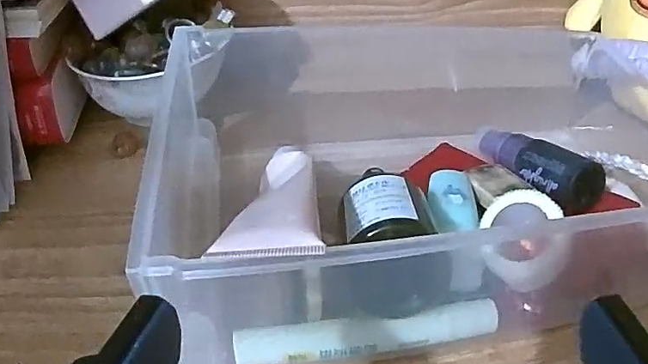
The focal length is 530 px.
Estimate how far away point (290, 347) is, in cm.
18.4
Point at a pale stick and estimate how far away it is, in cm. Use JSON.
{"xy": [364, 341], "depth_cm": 19.0}
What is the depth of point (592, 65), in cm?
32.1
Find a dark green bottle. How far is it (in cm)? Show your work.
Position in the image: (382, 208)
Edges: (344, 209), (413, 201)
Apparent size = sqrt((413 - 344)**2 + (209 - 201)**2) = 69 px
Real size ~ 2.9 cm
Depth = focal length * real size / apparent size = 530 * 2.9 / 69 = 22.3 cm
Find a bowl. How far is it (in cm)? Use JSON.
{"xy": [132, 92], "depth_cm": 27.0}
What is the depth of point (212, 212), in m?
0.26
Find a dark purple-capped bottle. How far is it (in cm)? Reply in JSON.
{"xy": [541, 165], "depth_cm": 25.5}
